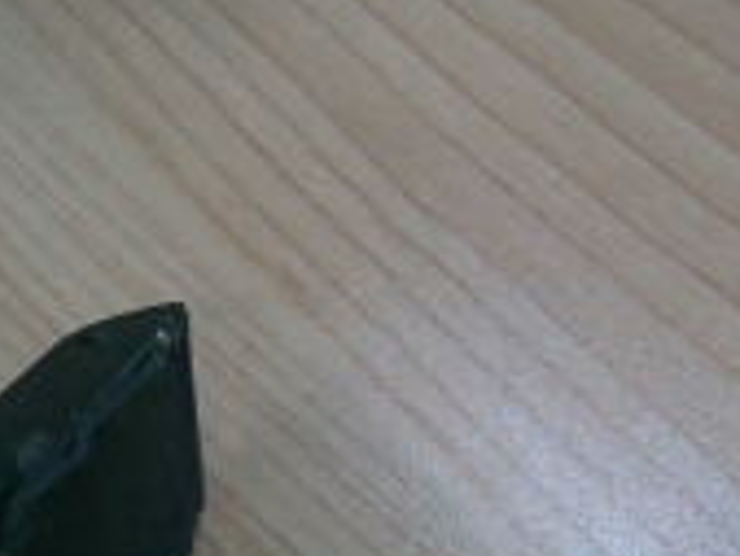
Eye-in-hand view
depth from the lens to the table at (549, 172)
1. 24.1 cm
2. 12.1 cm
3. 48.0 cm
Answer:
2.
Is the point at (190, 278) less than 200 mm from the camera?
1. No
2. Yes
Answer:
2.
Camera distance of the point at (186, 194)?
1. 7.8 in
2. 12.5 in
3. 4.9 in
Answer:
3.
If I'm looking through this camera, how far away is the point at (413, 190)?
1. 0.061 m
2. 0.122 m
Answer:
2.
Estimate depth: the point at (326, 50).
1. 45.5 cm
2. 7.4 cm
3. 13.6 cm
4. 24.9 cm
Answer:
3.
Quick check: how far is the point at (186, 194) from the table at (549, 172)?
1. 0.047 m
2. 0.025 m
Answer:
1.
